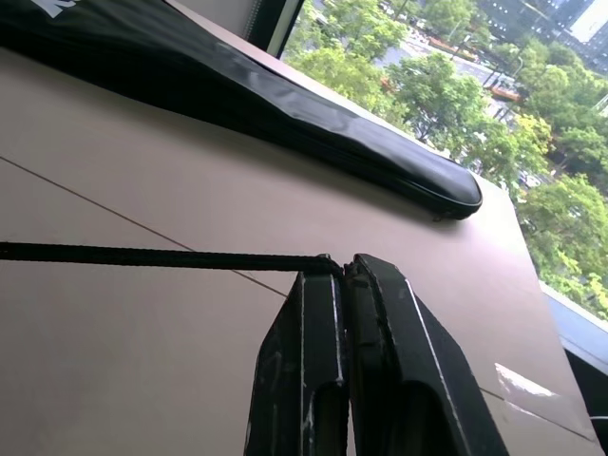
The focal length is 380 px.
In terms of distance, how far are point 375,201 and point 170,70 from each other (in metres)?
0.25

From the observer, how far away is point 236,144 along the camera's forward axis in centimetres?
37.9

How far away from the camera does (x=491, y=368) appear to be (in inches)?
13.09

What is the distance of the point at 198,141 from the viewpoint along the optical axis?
35.5cm

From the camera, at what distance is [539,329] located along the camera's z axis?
0.42 m

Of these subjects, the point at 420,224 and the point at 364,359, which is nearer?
the point at 364,359

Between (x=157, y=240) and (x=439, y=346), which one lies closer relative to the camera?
(x=439, y=346)

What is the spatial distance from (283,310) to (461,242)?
1.436ft

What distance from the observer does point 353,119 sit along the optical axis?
0.41 metres

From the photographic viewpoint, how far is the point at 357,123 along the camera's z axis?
0.41 metres

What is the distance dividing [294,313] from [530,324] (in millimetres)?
438

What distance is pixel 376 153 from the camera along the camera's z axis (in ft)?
1.32

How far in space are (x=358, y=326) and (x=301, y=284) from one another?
16 mm

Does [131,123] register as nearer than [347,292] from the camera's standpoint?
No

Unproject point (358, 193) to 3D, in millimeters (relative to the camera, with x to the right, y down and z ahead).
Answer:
(67, -41, 425)

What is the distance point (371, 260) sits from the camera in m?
0.09

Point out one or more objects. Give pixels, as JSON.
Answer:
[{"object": "cord", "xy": [142, 256]}]

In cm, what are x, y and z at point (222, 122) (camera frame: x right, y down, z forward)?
(-7.5, -10.5, 36.2)
